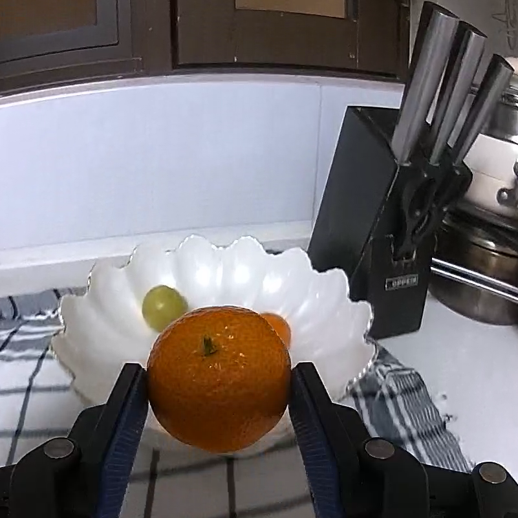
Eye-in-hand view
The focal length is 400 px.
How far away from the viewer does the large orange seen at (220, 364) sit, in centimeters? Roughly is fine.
11 cm

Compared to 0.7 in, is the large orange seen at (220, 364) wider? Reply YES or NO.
YES

